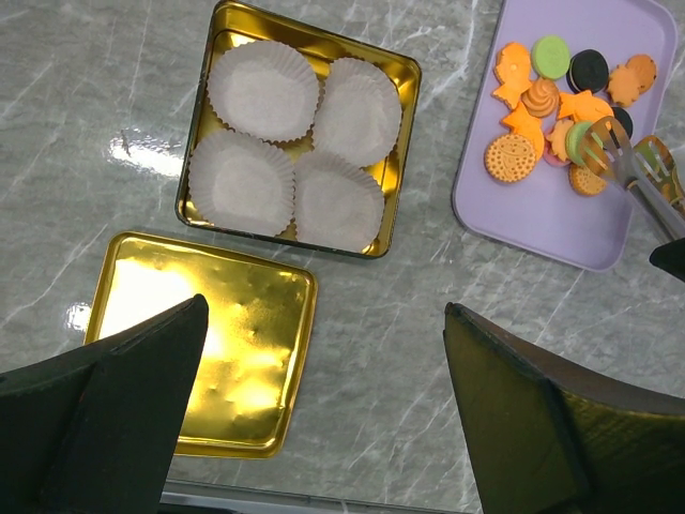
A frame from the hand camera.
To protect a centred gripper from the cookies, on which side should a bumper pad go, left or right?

right

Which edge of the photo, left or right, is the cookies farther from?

left

